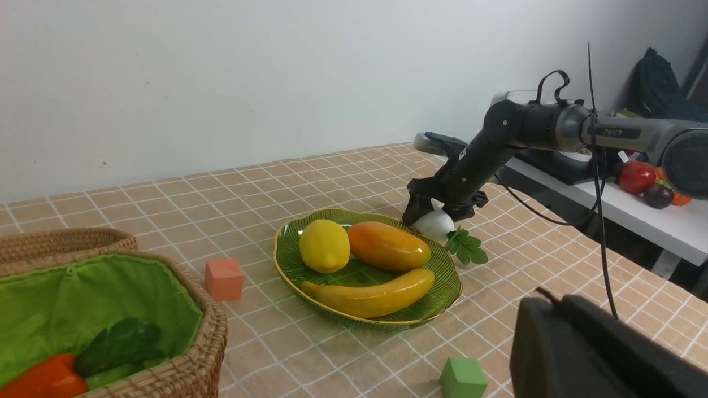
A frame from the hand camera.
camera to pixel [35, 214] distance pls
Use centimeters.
67.5 cm.
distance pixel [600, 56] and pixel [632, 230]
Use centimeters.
74.6 cm.
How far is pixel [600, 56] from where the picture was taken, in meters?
1.675 m.
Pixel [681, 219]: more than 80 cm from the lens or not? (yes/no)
Yes.
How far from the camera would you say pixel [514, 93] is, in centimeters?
145.3 cm.
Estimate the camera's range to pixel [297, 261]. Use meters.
0.698 m.
